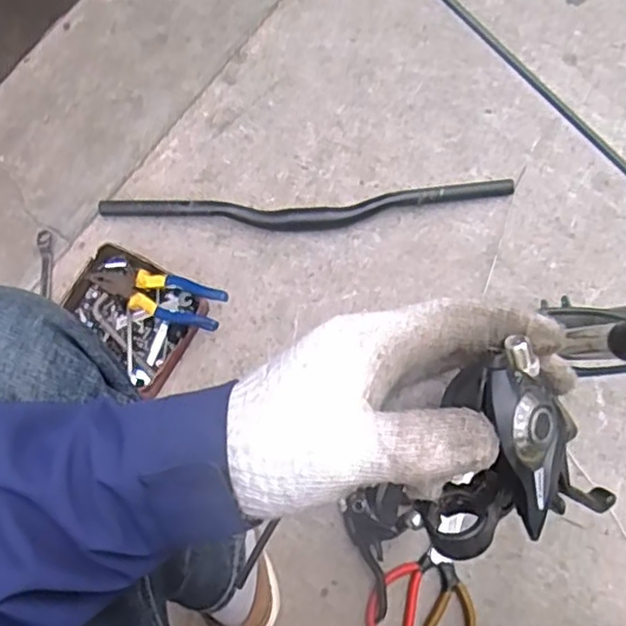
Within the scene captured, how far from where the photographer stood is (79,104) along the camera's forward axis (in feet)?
3.141

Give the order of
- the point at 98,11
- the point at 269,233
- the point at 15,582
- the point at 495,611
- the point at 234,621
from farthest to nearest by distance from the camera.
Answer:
1. the point at 98,11
2. the point at 269,233
3. the point at 495,611
4. the point at 234,621
5. the point at 15,582

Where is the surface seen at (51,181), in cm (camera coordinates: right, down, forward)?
(-36.4, -18.3, 92.5)

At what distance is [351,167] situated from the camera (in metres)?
0.912

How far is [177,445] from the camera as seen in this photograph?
28.1cm

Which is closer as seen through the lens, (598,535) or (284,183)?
(598,535)

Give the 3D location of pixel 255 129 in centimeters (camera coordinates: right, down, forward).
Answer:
(-8.0, -25.7, 93.1)

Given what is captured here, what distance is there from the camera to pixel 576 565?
0.774 metres

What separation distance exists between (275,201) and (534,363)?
0.657 meters

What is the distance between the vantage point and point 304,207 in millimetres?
891

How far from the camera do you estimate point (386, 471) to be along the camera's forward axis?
268 millimetres

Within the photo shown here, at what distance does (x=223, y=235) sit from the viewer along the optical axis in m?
0.886

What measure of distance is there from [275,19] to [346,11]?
0.105 meters

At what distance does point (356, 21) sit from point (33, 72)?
47.9 cm

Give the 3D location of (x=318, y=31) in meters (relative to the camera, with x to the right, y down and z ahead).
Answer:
(0.008, -0.410, 0.966)

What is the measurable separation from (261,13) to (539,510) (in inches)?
35.10

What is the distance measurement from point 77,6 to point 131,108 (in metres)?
0.202

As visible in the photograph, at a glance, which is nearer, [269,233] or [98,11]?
[269,233]

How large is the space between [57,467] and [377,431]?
0.140 meters

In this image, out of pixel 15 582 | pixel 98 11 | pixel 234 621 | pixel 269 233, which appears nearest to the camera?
pixel 15 582

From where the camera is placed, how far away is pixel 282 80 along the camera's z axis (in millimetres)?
949

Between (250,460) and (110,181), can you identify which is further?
(110,181)

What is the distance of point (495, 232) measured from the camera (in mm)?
885
